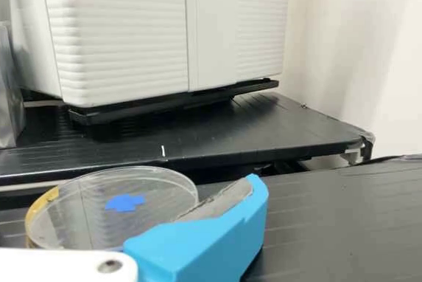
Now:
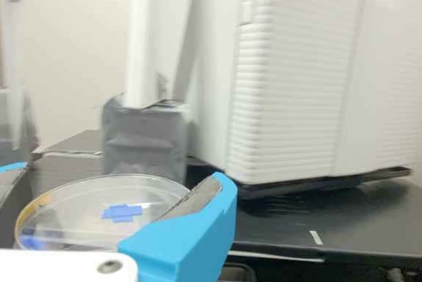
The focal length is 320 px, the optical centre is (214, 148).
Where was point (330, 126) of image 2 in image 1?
[174, 36]
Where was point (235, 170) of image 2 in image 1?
[68, 93]
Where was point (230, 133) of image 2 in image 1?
[55, 52]
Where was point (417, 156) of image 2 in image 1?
[278, 67]
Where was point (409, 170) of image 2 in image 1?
[275, 82]
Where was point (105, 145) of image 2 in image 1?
out of view
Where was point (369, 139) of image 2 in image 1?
[223, 49]
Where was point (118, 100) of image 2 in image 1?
out of view
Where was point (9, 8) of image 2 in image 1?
out of view
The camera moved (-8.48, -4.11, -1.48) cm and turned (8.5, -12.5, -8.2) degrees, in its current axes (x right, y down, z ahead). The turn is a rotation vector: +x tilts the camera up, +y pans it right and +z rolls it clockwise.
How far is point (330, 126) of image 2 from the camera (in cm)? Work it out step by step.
Same point in image 1: (174, 36)
Lens distortion: small
Without the rotation = (174, 36) rotated by (-8.5, 12.5, 8.2) degrees = (257, 87)
Disparity in x = 257 − 330 = -73 px
Pixels from centre = 257 − 214 = 43 px
Depth = (focal length × move right − pixels from centre × move ahead) ÷ disparity = (320 × (-8.48) − 43 × (-1.48)) ÷ (-73) = (-2713.6 − (-63.64)) ÷ (-73) = -2649.96 ÷ (-73) = 36.3 cm
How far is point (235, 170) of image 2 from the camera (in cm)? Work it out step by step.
Same point in image 1: (68, 93)
Lens distortion: small
Without the rotation = (68, 93) rotated by (-8.5, 12.5, 8.2) degrees = (153, 129)
Disparity in x = 153 − 235 = -82 px
Pixels from centre = 153 − 214 = -61 px
Depth = (focal length × move right − pixels from centre × move ahead) ÷ disparity = (320 × (-8.48) − (-61) × (-1.48)) ÷ (-82) = (-2713.6 − 90.28) ÷ (-82) = -2803.88 ÷ (-82) = 34.2 cm
